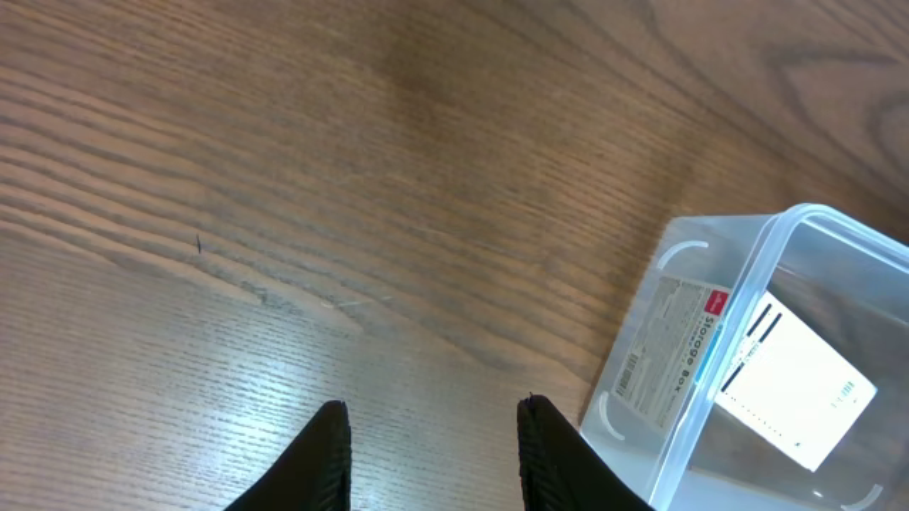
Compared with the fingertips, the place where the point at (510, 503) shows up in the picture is lower.
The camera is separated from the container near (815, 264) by 330 mm.
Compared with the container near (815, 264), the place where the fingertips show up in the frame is lower.
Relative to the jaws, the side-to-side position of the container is 260 mm right.
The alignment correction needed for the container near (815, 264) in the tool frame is 260 mm right and 78 mm down.
